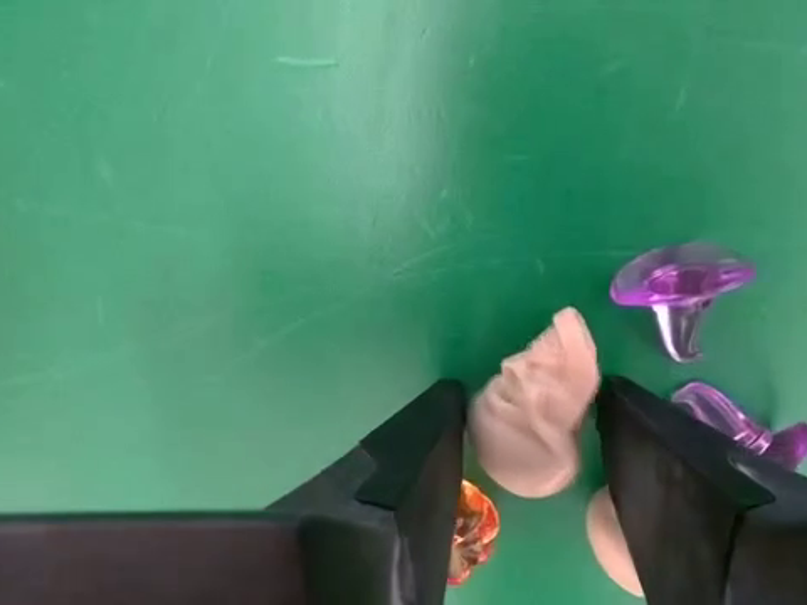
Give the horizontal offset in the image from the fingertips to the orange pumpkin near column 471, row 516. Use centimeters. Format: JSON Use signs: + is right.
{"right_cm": -1.1}
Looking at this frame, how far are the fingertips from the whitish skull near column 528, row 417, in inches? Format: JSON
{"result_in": 0.6}
